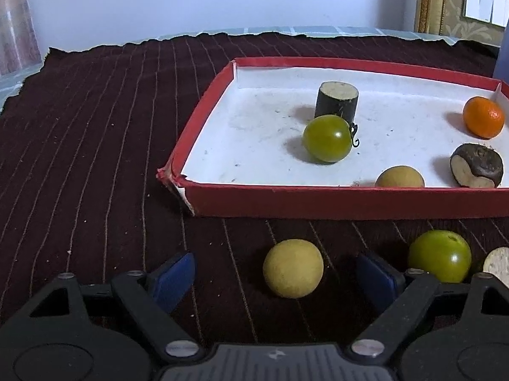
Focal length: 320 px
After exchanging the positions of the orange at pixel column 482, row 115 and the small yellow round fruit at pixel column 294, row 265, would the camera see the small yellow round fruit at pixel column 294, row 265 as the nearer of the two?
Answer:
No
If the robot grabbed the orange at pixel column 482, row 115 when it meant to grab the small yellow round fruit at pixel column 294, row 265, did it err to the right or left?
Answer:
Right
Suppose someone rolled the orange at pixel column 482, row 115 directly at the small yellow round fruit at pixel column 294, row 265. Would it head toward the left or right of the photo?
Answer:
Left
